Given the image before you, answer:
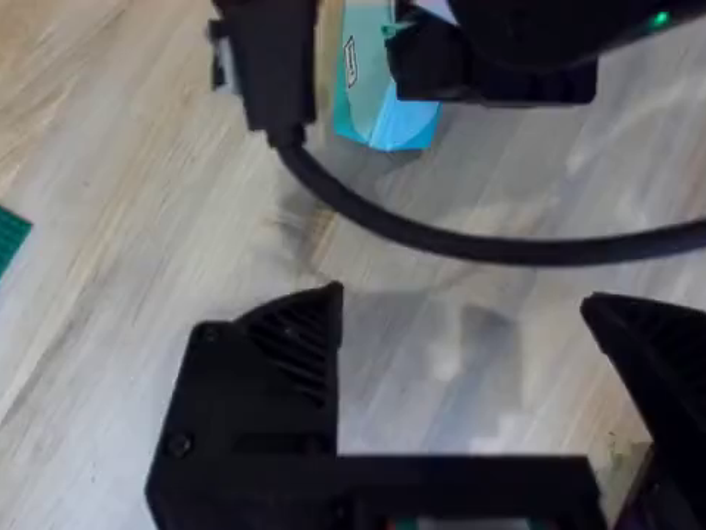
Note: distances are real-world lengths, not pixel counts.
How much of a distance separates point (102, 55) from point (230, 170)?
141 millimetres

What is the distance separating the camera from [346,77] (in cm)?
37.6

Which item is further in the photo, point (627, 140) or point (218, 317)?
point (627, 140)

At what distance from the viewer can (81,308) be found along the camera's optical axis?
394mm

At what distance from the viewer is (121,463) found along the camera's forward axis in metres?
0.378

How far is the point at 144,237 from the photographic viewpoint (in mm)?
404

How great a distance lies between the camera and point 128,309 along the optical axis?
1.296 feet

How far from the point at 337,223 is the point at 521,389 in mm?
184

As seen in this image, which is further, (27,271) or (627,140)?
(627,140)

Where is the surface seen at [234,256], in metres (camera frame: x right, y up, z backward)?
(-0.090, 0.006, -0.404)

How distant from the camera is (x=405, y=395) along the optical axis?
39.2cm

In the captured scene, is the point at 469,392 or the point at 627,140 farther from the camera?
the point at 627,140

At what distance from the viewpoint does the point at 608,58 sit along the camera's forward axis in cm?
43.9

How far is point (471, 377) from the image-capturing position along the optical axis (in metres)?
0.396

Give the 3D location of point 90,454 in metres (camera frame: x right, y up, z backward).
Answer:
(-0.188, -0.135, -0.379)

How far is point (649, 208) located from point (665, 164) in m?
0.039

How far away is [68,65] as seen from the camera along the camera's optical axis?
16.67 inches

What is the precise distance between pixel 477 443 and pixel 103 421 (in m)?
0.270

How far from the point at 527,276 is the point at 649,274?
0.309ft

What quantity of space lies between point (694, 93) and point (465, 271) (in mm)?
240

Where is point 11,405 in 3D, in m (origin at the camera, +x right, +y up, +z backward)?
(-0.247, -0.102, -0.382)
